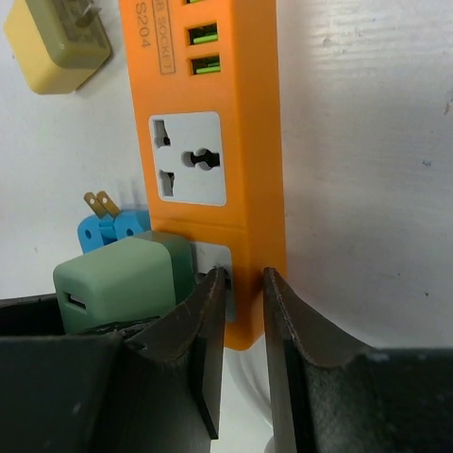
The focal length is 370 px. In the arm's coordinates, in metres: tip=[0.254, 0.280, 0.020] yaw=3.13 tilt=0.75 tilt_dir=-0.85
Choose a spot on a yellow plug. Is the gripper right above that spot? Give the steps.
Yellow plug: pixel (58, 38)
Spot straight below the gripper: (245, 277)
Error right in the image ~ -0.098 m
Error up in the image ~ 0.094 m
Image right, in the arm's axes = (cos(yaw), sin(yaw)) = (cos(3.13), sin(3.13)) = (-1.000, 0.012)
Image up, in the arm's axes = (-sin(yaw), cos(yaw)) = (-0.012, -1.000)
Move = error right * image right + error up * image up = -0.098 * (-1.000, 0.012) + 0.094 * (-0.012, -1.000) = (0.097, -0.095) m
Goal = tip + move = (0.254, 0.280) + (0.097, -0.095) = (0.351, 0.185) m
Distance to move = sqrt(0.097**2 + (-0.095)**2) = 0.136 m
Lined up (within 0.02 m)? 0.136 >= 0.02, so no
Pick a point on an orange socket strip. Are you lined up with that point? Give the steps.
Orange socket strip: pixel (236, 85)
Spot straight below the gripper: (245, 277)
Error right in the image ~ 0.002 m
Error up in the image ~ 0.072 m
Image right, in the arm's axes = (cos(yaw), sin(yaw)) = (cos(3.13), sin(3.13)) = (-1.000, 0.012)
Image up, in the arm's axes = (-sin(yaw), cos(yaw)) = (-0.012, -1.000)
Move = error right * image right + error up * image up = 0.002 * (-1.000, 0.012) + 0.072 * (-0.012, -1.000) = (-0.003, -0.072) m
Goal = tip + move = (0.254, 0.280) + (-0.003, -0.072) = (0.251, 0.208) m
Distance to move = sqrt((-0.003)**2 + (-0.072)**2) = 0.072 m
Lined up (within 0.02 m)? 0.072 >= 0.02, so no
